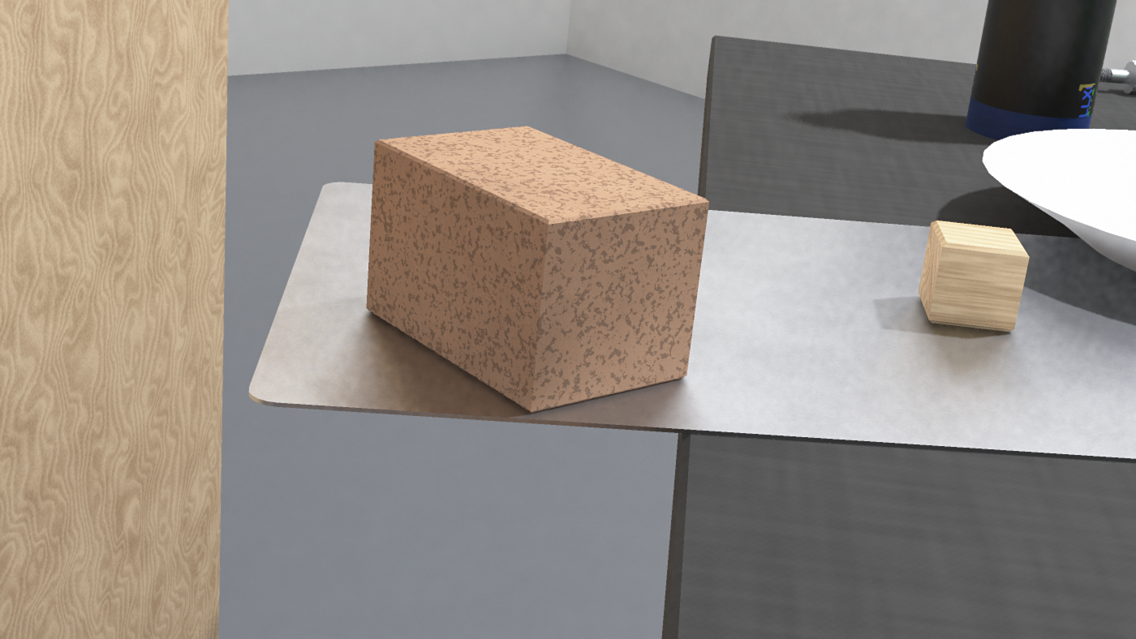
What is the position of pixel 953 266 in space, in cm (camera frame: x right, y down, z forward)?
(11.9, -1.6, 47.9)

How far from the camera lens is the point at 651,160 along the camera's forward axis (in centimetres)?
350.7

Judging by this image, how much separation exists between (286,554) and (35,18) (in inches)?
43.32

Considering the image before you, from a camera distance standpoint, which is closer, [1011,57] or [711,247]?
[711,247]

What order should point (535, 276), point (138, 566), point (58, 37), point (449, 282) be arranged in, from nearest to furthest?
1. point (535, 276)
2. point (449, 282)
3. point (58, 37)
4. point (138, 566)

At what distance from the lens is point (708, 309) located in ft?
1.576

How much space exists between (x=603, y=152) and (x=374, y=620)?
206.8 centimetres

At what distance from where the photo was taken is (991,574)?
34.0 cm

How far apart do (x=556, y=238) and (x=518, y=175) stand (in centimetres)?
3.9

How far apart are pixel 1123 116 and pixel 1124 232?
26.5cm

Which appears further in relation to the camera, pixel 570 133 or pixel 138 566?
pixel 570 133

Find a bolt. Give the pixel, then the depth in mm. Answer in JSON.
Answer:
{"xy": [1122, 77], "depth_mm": 888}

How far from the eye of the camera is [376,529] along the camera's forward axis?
179.7cm

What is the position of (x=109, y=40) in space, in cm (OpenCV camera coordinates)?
(-23.5, -14.3, 79.5)

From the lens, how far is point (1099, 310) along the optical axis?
0.515 m

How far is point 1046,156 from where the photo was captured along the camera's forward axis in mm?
642

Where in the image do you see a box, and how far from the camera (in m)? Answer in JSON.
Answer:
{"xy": [535, 263], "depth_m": 0.383}

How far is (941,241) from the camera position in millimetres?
482

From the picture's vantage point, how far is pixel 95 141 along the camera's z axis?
79.2 centimetres
